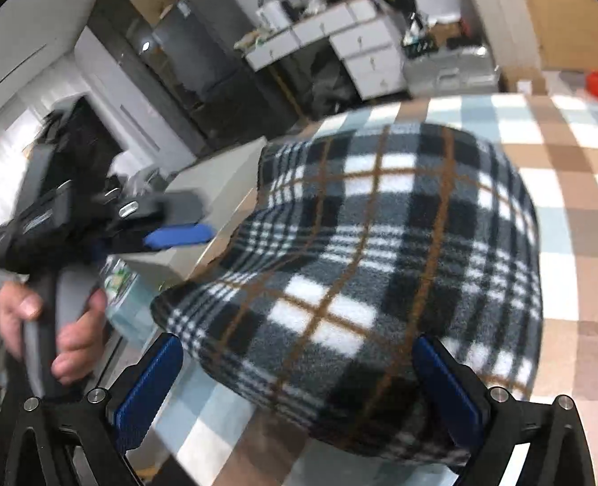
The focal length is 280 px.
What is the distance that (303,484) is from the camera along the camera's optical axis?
0.155 metres

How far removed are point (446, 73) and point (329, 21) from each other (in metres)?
0.704

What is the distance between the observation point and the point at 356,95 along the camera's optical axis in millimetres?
1556

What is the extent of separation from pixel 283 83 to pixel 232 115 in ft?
1.599

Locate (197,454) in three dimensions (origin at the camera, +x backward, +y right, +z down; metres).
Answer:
(-0.213, -0.107, 0.224)

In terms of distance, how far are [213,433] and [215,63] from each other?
2.049 metres

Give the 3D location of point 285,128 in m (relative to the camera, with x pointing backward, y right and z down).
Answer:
(-1.888, -0.094, -0.834)

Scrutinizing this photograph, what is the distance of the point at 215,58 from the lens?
1530 mm

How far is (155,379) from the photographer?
0.271 feet

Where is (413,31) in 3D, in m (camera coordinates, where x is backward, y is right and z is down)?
(-0.962, 0.565, -1.037)

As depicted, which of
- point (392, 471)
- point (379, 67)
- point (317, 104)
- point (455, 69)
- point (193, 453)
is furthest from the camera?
point (317, 104)

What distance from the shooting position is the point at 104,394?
64 mm

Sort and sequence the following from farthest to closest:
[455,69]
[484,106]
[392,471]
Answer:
[455,69] → [484,106] → [392,471]

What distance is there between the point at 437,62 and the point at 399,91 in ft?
1.475

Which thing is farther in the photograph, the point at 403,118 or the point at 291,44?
the point at 291,44

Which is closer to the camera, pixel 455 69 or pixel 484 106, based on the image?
pixel 484 106

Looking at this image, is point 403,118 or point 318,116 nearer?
point 403,118

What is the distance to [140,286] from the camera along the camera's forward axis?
78.4 cm

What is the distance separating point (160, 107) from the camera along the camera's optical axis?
6.958 feet

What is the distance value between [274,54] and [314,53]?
0.891 feet

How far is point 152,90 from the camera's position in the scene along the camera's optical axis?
1.967 metres

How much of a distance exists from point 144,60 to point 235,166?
7.073ft

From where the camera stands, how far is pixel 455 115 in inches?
15.36
